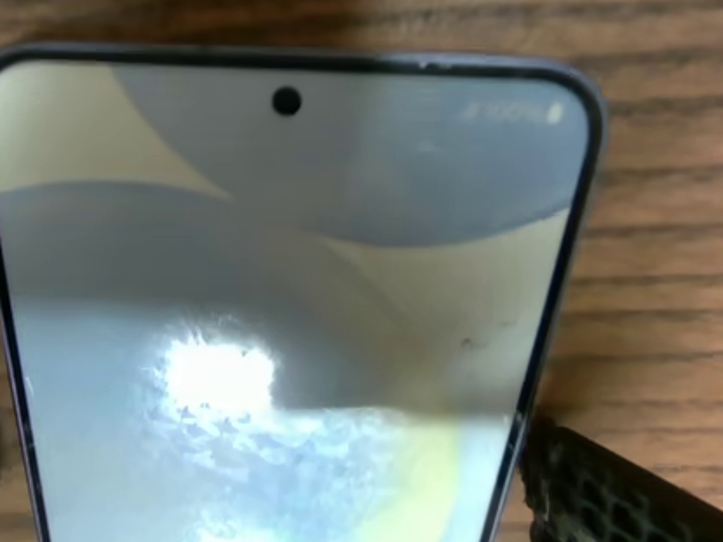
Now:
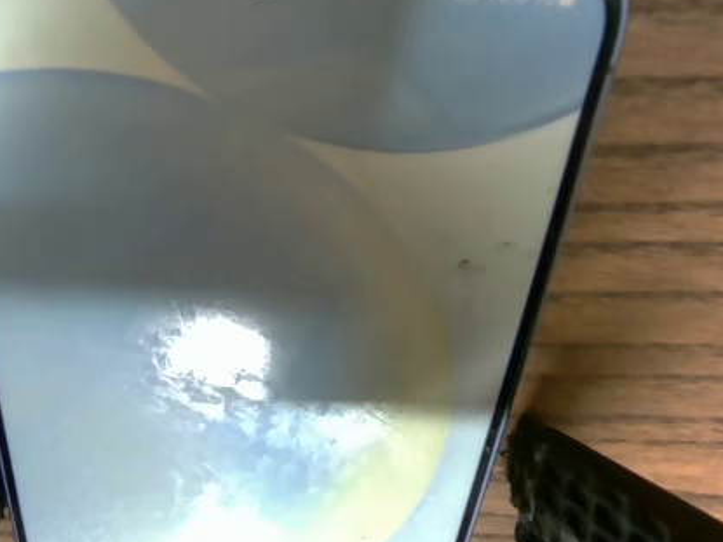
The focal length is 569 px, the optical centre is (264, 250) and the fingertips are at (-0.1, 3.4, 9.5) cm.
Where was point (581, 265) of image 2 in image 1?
[574, 333]
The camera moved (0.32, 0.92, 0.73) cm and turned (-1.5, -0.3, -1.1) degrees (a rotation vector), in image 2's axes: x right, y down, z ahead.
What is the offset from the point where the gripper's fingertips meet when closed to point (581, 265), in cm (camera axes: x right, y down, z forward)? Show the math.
Match in image 1: (574, 333)
Lens distortion: small
Without the rotation = (574, 333) rotated by (1.5, 0.3, 1.1) degrees = (575, 324)
Disparity in y = 324 - 265 = 59 px
Pixels from centre = 324 - 250 = 74 px
Depth = (focal length × move down - pixels from centre × move ahead) / disparity = (569 × 0.92 - 74 × 0.73) / 59 = (523.48 - 54.02) / 59 = 469.46 / 59 = 8.0 cm
Right of the camera = (x - centre x) × depth / focal length = (581 - 264) × 8.0 / 569 = 4.5 cm
Down from the camera = (y - centre y) × depth / focal length = (265 - 250) × 8.0 / 569 = 0.2 cm
Offset = (right, down, depth) - fingertips = (4.5, 0.2, 8.0) - (-0.1, 3.4, 9.5) = (4.6, -3.2, -1.5) cm
Would closing now pinch that exact spot? no
